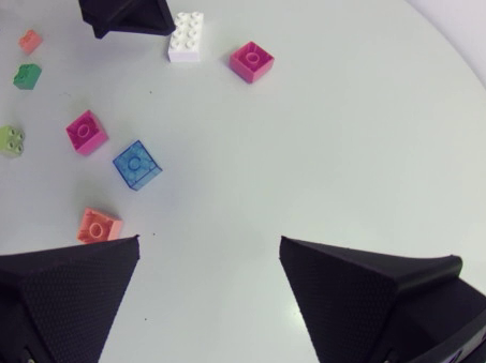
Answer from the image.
[request] For a two-finger grasp, how wide is the blue brick seen at (137, 166) in centimetres? A rough figure will do. Spell it out.
[reply] three centimetres
[request] Camera distance of the orange square brick seen at (101, 226) in centimetres? A rough figure will do. Spell it out.
[reply] nineteen centimetres
